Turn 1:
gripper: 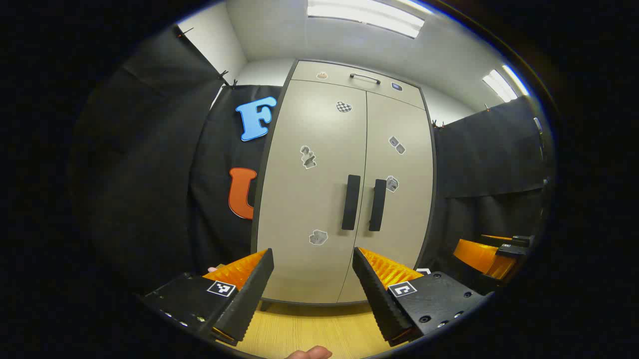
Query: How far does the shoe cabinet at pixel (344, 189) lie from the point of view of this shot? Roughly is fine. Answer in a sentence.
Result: Seen from the camera, the shoe cabinet at pixel (344, 189) lies at a depth of 41 centimeters.
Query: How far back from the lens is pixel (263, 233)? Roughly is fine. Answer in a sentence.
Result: From where the picture was taken, pixel (263, 233) is about 39 centimeters away.
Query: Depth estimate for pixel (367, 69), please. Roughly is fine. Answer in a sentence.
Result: Pixel (367, 69) lies at roughly 43 centimeters from the camera.
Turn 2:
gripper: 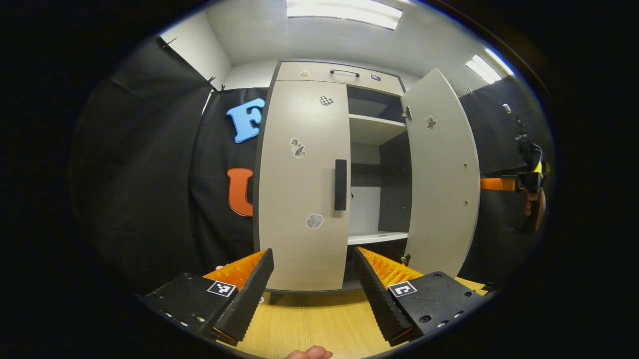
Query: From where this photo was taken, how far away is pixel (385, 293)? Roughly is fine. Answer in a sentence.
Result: The range from the camera to pixel (385, 293) is 6 centimeters.
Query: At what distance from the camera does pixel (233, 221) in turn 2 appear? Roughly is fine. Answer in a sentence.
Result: The estimated depth of pixel (233, 221) in turn 2 from the camera is 72 centimeters.
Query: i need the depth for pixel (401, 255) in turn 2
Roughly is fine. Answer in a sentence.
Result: Looking through the camera, pixel (401, 255) in turn 2 is about 46 centimeters away.
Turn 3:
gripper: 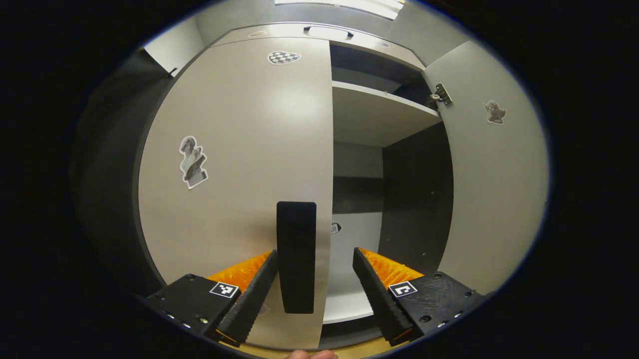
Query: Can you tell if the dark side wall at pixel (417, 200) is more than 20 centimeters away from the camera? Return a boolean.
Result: true
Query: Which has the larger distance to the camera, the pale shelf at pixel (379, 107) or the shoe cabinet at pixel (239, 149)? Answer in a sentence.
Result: Comparing the shoe cabinet at pixel (239, 149) and the pale shelf at pixel (379, 107), the more distant object is the pale shelf.
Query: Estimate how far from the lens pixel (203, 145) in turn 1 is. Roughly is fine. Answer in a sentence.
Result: Along the camera's viewing axis, pixel (203, 145) in turn 1 is 71 centimeters out.
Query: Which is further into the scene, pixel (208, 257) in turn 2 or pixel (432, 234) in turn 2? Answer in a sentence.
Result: Seen from the camera, of pixel (208, 257) in turn 2 and pixel (432, 234) in turn 2 the further one is pixel (208, 257) in turn 2.
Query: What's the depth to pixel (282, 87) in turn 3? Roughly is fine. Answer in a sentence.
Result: The z-distance from the camera to pixel (282, 87) in turn 3 is 14 centimeters.
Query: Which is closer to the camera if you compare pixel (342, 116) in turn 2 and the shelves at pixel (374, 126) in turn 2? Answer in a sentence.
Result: Of pixel (342, 116) in turn 2 and the shelves at pixel (374, 126) in turn 2, the lower depth value goes to pixel (342, 116) in turn 2.
